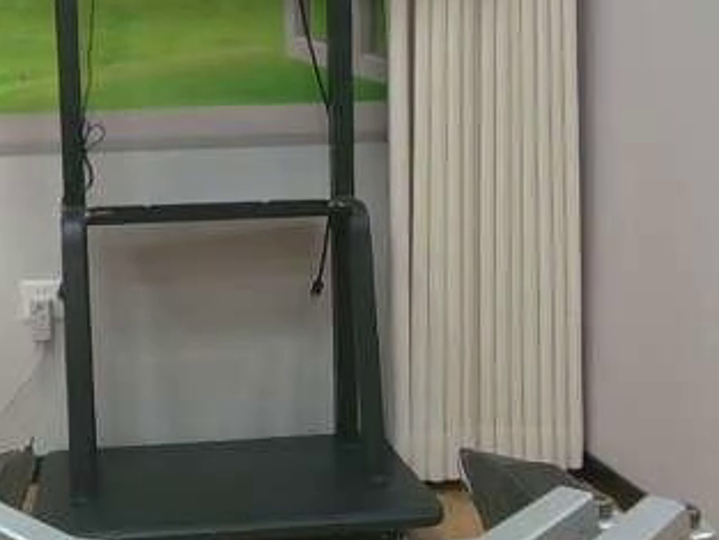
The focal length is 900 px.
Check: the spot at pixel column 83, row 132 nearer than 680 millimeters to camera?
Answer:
No
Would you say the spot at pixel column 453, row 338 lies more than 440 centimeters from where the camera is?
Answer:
No
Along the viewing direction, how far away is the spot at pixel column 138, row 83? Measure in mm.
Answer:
Estimated at 1771 millimeters.
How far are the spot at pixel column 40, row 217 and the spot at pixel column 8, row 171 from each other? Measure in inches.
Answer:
Straight line: 4.5 inches.
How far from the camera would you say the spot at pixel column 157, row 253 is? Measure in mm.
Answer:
The camera is 1824 millimeters from the spot at pixel column 157, row 253.
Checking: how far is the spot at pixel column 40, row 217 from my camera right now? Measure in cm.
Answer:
The spot at pixel column 40, row 217 sits about 176.3 centimeters away.
